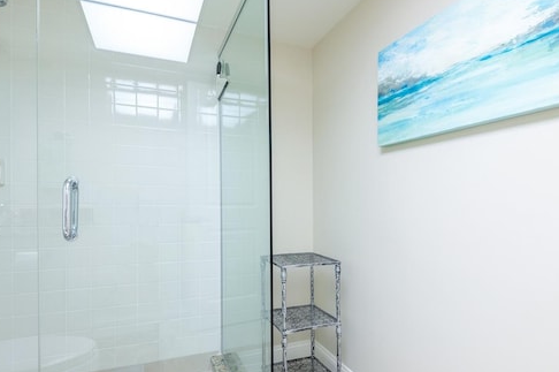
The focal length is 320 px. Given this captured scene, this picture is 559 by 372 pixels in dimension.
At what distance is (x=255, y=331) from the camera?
1652mm

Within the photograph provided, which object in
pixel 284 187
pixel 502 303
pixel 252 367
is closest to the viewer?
pixel 502 303

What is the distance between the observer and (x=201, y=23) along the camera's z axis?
2070 mm

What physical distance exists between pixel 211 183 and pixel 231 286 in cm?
66

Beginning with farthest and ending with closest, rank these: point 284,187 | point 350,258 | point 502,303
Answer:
point 284,187
point 350,258
point 502,303

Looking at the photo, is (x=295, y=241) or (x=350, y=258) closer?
(x=350, y=258)

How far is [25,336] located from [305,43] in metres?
2.47

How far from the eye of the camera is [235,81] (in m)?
1.88

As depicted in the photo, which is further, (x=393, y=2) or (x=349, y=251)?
(x=349, y=251)

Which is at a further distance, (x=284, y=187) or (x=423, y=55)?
(x=284, y=187)

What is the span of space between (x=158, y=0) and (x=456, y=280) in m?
2.13

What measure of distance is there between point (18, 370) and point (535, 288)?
7.88 ft

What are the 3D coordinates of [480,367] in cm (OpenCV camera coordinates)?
(75, 68, 114)

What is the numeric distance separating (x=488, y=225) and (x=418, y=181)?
1.26ft

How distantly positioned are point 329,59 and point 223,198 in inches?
46.2

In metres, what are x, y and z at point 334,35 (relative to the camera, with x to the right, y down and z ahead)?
(0.36, -0.98, 2.17)

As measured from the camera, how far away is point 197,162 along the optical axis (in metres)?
2.12

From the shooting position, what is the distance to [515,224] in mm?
1043

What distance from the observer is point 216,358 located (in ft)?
6.84

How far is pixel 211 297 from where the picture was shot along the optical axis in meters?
2.13

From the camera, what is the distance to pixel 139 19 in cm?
202

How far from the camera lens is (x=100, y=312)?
1.90 metres

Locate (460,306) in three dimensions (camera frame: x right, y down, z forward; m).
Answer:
(0.72, 0.48, 1.23)
